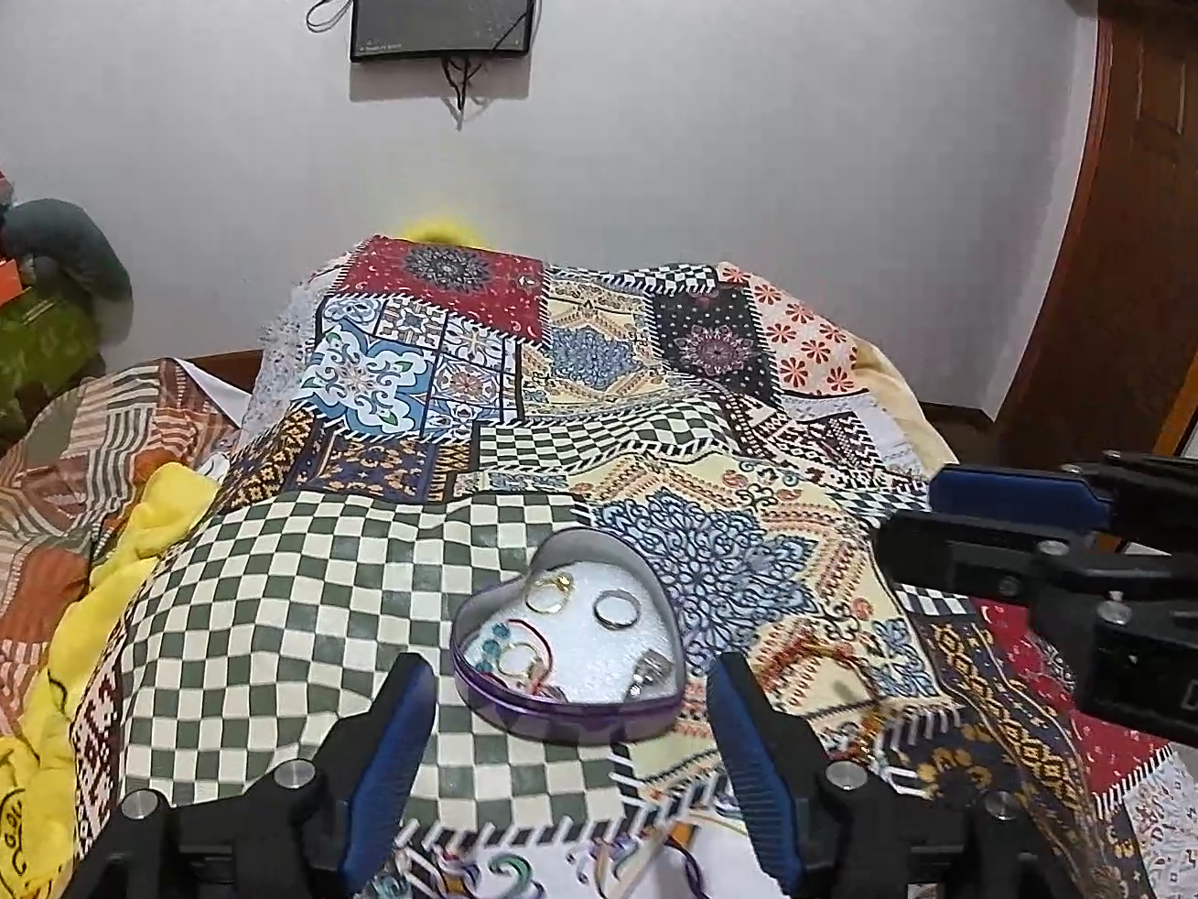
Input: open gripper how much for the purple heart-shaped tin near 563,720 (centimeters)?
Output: 9.7 centimeters
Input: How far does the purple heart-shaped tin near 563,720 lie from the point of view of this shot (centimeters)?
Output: 21.8 centimeters
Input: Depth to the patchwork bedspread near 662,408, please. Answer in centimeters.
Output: 44.7 centimeters
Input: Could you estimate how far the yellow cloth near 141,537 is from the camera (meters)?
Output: 0.359 meters
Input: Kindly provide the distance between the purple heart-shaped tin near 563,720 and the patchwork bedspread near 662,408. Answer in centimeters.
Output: 29.6 centimeters
